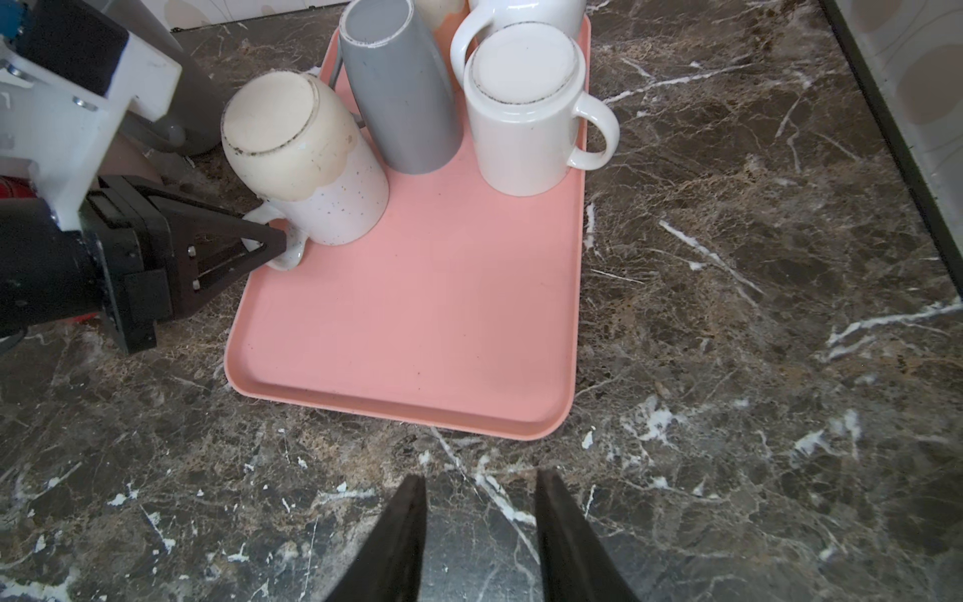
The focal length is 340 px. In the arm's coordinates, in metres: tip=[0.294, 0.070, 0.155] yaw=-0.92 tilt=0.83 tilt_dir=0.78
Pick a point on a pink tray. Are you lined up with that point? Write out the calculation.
Pink tray: at (423, 322)
Where the gripper would land if lowered straight down: (507, 455)
Gap right in the picture ≈ -0.063 m
Gap up in the picture ≈ 0.089 m
Picture right, in the arm's axes = (cos(yaw), sin(yaw)) = (cos(-0.92), sin(-0.92)) = (0.606, -0.796)
Picture up, in the arm's axes = (-sin(yaw), cos(yaw)) = (0.796, 0.606)
Move = gap right × picture right + gap up × picture up = -0.063 × (0.606, -0.796) + 0.089 × (0.796, 0.606) = (0.033, 0.104) m
Goal = tip + move = (0.294, 0.070) + (0.033, 0.104) = (0.327, 0.174) m
Distance to move = √(0.033² + 0.104²) = 0.109 m
Lined up (within 0.02 m)? 0.109 ≥ 0.02, so no
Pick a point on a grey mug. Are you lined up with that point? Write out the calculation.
Grey mug: at (396, 69)
Where the gripper would land if lowered straight down: (507, 455)
Gap right in the picture ≈ -0.062 m
Gap up in the picture ≈ 0.228 m
Picture right, in the arm's axes = (cos(yaw), sin(yaw)) = (cos(-0.92), sin(-0.92)) = (0.606, -0.796)
Picture up, in the arm's axes = (-sin(yaw), cos(yaw)) = (0.796, 0.606)
Move = gap right × picture right + gap up × picture up = -0.062 × (0.606, -0.796) + 0.228 × (0.796, 0.606) = (0.144, 0.188) m
Goal = tip + move = (0.294, 0.070) + (0.144, 0.188) = (0.438, 0.258) m
Distance to move = √(0.144² + 0.188²) = 0.237 m
Lined up (within 0.02 m)? 0.237 ≥ 0.02, so no
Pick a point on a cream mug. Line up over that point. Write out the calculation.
Cream mug: at (493, 21)
Where the gripper would land if lowered straight down: (507, 455)
Gap right in the picture ≈ 0.004 m
Gap up in the picture ≈ 0.279 m
Picture right, in the arm's axes = (cos(yaw), sin(yaw)) = (cos(-0.92), sin(-0.92)) = (0.606, -0.796)
Picture up, in the arm's axes = (-sin(yaw), cos(yaw)) = (0.796, 0.606)
Move = gap right × picture right + gap up × picture up = 0.004 × (0.606, -0.796) + 0.279 × (0.796, 0.606) = (0.225, 0.166) m
Goal = tip + move = (0.294, 0.070) + (0.225, 0.166) = (0.519, 0.236) m
Distance to move = √(0.225² + 0.166²) = 0.280 m
Already lined up (within 0.02 m)? 0.280 ≥ 0.02, so no
